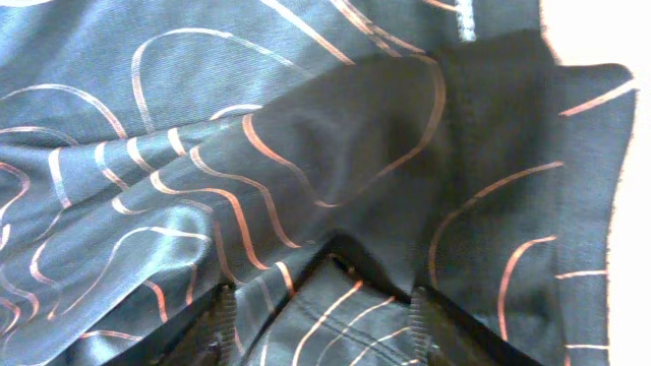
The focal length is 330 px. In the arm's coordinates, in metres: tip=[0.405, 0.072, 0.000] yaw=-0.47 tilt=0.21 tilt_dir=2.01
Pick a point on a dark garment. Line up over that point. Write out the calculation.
Dark garment: at (358, 225)
Where the gripper would land: (324, 293)
Offset right in the image ≈ 0.010 m
Offset up in the image ≈ 0.023 m
Image right, in the arm's axes = (cos(yaw), sin(yaw)) = (cos(-0.47), sin(-0.47)) = (0.892, -0.453)
Image up, in the arm's axes = (-sin(yaw), cos(yaw)) = (0.453, 0.892)
Move = offset right × image right + offset up × image up = 0.010 × (0.892, -0.453) + 0.023 × (0.453, 0.892) = (0.019, 0.016) m
New position = tip + move = (0.405, 0.072) + (0.019, 0.016) = (0.424, 0.088) m
Length of the move = √(0.019² + 0.016²) = 0.025 m
Already lined up (within 0.02 m)? 0.025 ≥ 0.02, so no
